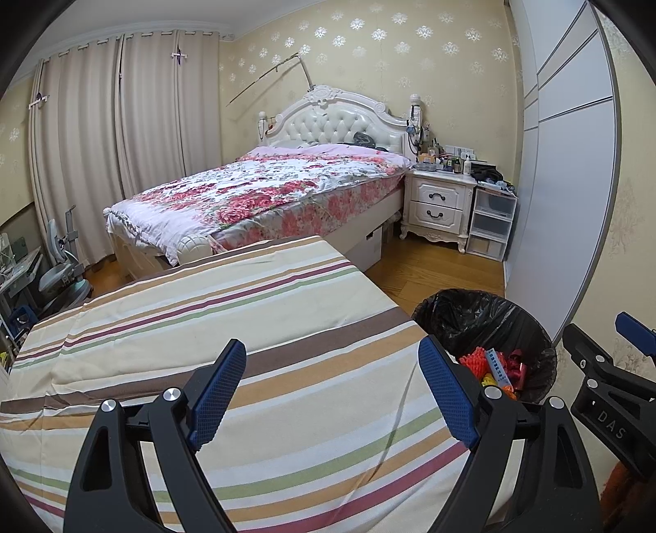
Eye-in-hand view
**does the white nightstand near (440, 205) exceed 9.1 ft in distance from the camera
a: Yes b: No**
b

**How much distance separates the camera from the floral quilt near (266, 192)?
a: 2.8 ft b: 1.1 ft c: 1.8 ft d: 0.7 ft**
a

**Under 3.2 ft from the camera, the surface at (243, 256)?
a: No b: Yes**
b

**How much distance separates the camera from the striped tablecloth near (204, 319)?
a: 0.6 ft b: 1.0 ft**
b

